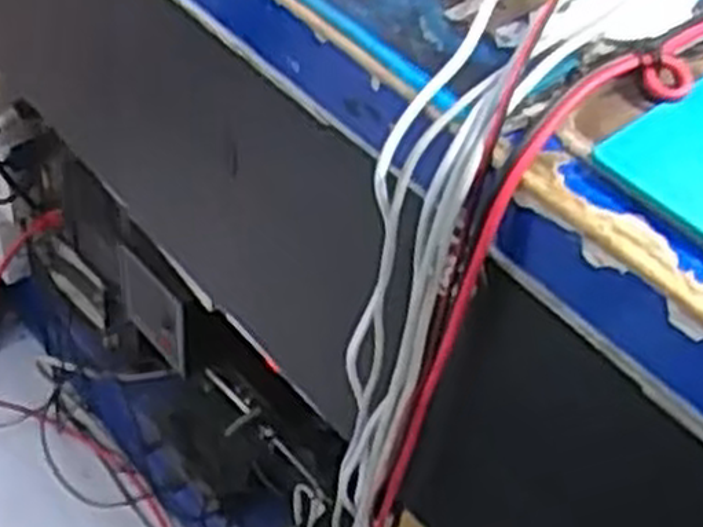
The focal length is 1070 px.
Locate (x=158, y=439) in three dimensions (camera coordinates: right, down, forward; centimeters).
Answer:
(-19.5, 17.8, 106.3)

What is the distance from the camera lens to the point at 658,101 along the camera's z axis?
0.38m

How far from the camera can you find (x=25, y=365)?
1205 millimetres

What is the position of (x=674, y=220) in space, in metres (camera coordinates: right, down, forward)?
(0.099, -0.013, 0.345)

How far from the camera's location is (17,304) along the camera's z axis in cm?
119.6

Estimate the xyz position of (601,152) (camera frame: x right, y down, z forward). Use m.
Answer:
(0.081, -0.036, 0.363)

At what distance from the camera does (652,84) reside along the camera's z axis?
1.251 feet

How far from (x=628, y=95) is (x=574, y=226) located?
0.193 feet

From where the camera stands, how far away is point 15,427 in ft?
3.79

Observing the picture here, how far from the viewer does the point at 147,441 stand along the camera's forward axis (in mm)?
1077

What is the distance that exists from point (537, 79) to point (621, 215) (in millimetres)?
61

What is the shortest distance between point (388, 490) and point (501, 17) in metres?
0.21

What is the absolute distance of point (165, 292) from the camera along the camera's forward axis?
0.90 metres

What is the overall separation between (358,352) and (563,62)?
14.6 centimetres

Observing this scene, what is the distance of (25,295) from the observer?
1.19m

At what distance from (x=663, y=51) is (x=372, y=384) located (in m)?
0.18

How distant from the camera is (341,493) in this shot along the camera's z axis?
53.3 cm
